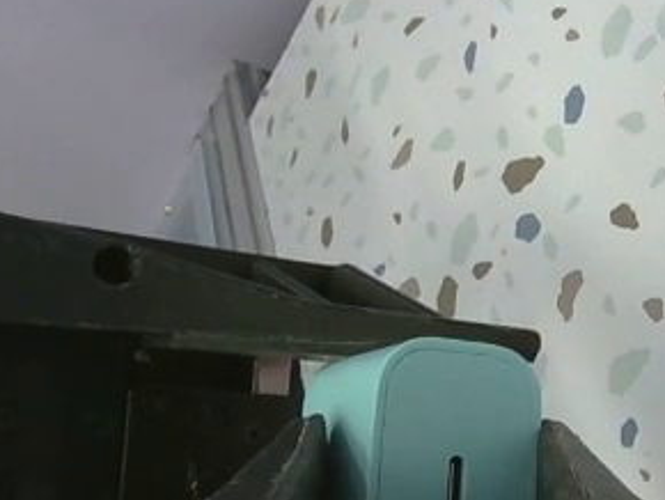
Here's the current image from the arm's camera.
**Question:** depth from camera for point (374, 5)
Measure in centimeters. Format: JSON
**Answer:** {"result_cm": 52.9}

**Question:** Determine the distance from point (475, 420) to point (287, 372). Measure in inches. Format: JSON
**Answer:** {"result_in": 4.0}

